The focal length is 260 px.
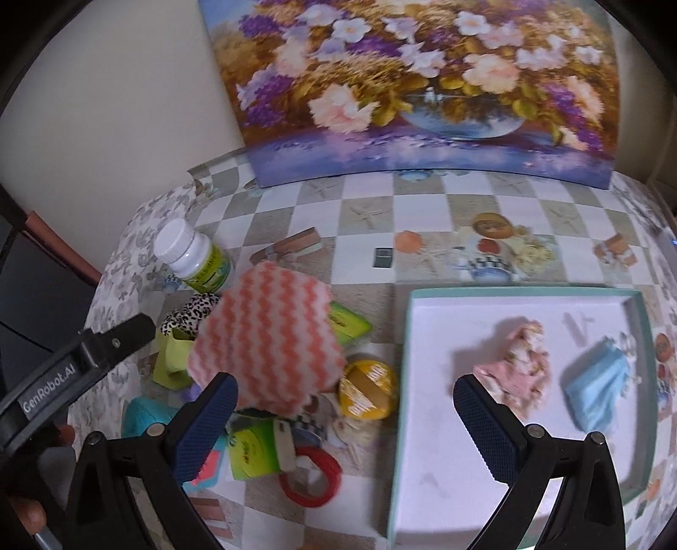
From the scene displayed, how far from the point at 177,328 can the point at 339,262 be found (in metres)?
0.191

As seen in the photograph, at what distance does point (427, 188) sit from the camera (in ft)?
0.970

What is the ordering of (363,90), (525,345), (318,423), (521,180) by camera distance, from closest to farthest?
(525,345), (318,423), (363,90), (521,180)

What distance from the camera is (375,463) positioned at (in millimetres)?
186

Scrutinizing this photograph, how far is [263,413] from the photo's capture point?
186mm

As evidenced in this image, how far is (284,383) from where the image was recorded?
0.158 metres

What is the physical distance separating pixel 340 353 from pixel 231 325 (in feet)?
0.281

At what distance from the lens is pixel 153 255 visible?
391mm

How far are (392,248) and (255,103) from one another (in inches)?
10.74

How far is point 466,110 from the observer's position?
23.4 centimetres

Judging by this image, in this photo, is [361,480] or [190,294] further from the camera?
[190,294]

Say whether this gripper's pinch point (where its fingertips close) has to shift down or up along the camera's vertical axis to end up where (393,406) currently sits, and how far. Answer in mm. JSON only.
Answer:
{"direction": "down", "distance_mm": 49}

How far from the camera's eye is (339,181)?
0.337 metres

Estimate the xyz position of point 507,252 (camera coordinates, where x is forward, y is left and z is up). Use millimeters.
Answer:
(234, -175, 49)

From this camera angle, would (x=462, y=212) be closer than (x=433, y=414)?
No

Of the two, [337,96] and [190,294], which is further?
[190,294]

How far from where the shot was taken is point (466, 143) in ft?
0.878

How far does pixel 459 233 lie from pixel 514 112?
19.6 centimetres

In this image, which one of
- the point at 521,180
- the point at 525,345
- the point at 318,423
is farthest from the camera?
the point at 521,180

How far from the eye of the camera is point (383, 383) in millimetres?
199

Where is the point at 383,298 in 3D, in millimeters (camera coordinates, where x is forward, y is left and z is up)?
(248, -38, 0)

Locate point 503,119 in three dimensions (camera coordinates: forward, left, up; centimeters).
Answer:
(22.6, -20.5, 22.9)

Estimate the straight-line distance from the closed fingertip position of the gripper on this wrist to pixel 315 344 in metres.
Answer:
0.043

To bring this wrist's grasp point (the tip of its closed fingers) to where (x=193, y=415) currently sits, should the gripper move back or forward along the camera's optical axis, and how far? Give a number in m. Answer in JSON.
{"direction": "back", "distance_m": 0.058}

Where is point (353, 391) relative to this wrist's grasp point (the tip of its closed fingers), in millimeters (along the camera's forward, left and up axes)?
(73, -7, -40)

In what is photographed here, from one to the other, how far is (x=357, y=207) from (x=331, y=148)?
98mm

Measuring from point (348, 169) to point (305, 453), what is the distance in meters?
0.344
